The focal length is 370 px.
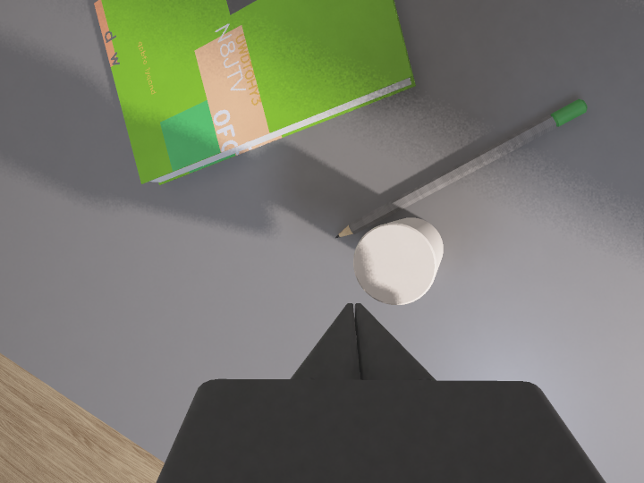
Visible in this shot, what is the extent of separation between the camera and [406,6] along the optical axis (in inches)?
7.88

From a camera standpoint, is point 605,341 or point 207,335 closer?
point 605,341

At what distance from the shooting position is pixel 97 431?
57.20 inches

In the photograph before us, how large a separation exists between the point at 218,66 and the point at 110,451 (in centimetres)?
171.1

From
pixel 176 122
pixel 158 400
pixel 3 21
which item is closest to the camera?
pixel 176 122

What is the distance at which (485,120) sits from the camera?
0.192 meters

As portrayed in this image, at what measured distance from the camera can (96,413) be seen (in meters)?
0.325

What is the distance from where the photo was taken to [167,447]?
0.298 meters

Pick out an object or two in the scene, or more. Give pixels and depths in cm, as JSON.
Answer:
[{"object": "book", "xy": [243, 72], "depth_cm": 22.0}, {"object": "cylinder", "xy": [398, 260], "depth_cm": 15.6}]

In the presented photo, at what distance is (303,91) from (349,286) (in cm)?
11.8

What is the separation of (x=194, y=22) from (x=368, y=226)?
0.167 metres

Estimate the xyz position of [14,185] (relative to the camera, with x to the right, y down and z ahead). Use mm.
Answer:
(-280, -51, 333)

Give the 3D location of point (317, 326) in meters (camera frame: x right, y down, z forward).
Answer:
(-0.003, 0.055, 0.239)

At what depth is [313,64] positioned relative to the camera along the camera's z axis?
8.03 inches

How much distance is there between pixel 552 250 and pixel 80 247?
0.345m

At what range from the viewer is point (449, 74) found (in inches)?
7.71

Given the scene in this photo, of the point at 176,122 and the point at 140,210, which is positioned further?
the point at 140,210

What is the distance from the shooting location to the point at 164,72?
0.789 ft
